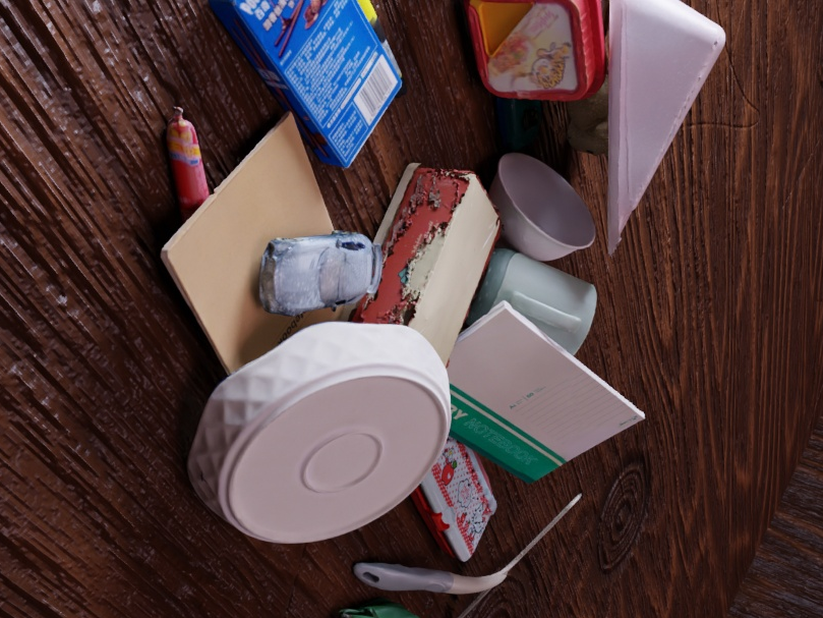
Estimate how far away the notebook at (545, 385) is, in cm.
87.9
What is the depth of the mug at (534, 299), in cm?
86.0
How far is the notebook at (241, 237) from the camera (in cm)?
67.2
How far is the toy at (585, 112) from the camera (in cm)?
94.9
